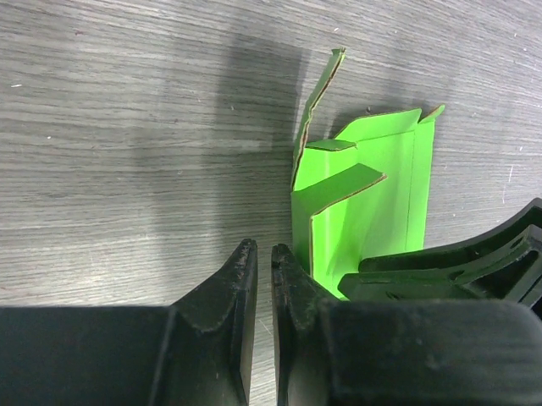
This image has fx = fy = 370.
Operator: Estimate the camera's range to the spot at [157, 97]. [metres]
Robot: 0.168 metres, roughly.
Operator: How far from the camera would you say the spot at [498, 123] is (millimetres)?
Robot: 315 millimetres or so.
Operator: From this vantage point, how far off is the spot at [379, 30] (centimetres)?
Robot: Estimated at 22.2 centimetres.
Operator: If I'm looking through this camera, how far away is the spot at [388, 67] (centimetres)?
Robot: The spot at [388, 67] sits about 23.4 centimetres away.
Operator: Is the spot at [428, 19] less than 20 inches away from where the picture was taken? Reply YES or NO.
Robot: YES
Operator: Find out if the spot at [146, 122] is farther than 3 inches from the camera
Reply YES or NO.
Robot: YES
